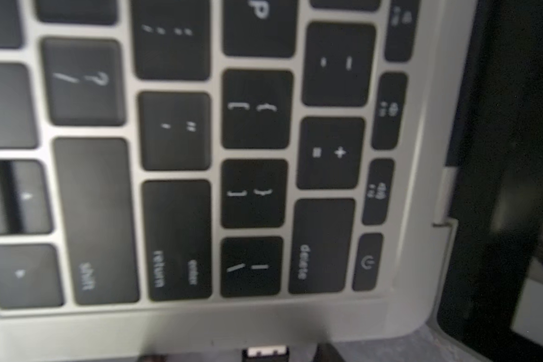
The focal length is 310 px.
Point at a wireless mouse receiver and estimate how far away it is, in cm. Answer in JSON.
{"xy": [265, 359], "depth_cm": 9.5}
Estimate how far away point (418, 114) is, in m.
0.074
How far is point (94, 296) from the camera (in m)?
0.078
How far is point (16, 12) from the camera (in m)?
0.058
